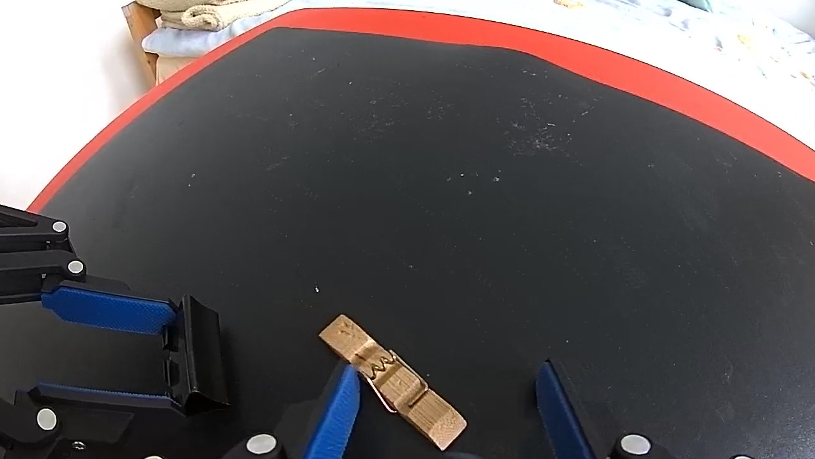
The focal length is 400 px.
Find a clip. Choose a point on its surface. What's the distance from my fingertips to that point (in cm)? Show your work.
Where the fingertips would meet: pixel (448, 380), depth: about 12.9 cm
Clip: pixel (401, 389), depth: about 11.6 cm
Ahead = object depth - fingertip depth = 11.6 - 12.9 = -1.3 cm
Right of the fingertips: about -1.4 cm
Down from the fingertips: about 0.0 cm
Straight-line distance = sqrt(ahead^2 + right^2 + down^2) = sqrt((-1.3)^2 + (-1.4)^2 + 0.0^2) = 1.9 cm
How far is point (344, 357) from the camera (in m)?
0.12
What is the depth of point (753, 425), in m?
0.11
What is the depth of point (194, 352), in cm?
10.9
